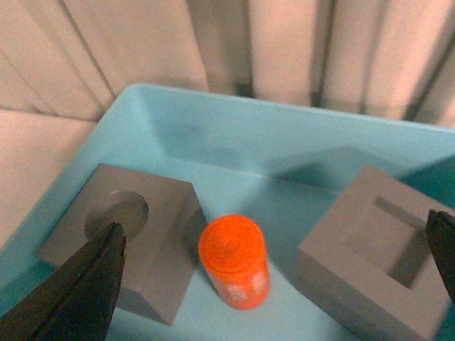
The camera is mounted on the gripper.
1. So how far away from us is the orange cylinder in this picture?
256 mm, roughly.
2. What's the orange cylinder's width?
roughly 41 mm
